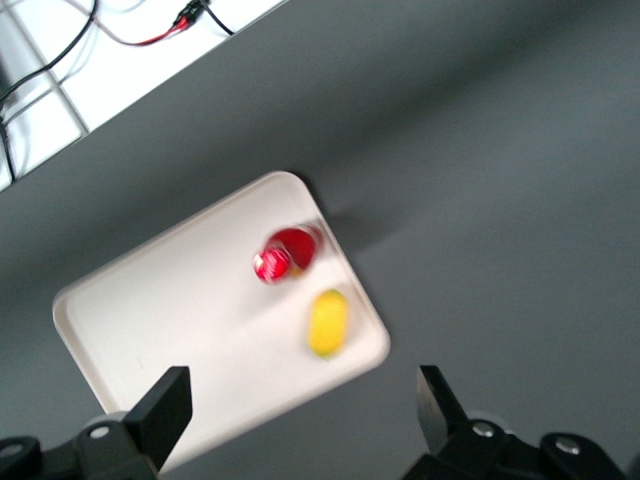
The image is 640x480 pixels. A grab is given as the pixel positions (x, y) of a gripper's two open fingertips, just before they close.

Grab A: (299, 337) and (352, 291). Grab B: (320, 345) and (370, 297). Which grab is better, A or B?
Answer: A

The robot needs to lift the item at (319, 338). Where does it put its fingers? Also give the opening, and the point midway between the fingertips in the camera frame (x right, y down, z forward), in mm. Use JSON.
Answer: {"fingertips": [[303, 320], [353, 321]], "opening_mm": 61, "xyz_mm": [5, 99, 473]}

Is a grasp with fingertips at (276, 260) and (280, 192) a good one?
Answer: No

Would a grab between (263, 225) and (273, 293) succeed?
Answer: Yes

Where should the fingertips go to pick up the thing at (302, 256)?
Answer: [[275, 215], [286, 300]]

